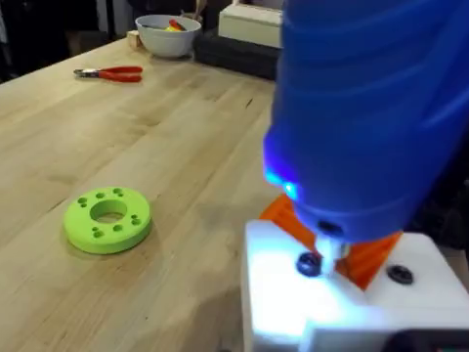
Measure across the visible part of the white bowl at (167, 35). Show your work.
Real size ≈ 12.5 cm
Edge pixels: (140, 36), (195, 36)
Apparent size = 195 − 140 = 55 px
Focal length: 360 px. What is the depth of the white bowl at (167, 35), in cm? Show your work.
Distance from the camera = focal length × real size / apparent size = 360 × 12.5 / 55 = 81.8 cm
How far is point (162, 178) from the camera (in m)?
0.465
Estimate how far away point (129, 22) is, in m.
2.542
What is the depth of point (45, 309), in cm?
30.1
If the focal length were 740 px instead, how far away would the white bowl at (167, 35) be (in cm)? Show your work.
Distance from the camera = focal length × real size / apparent size = 740 × 12.5 / 55 = 168.2 cm
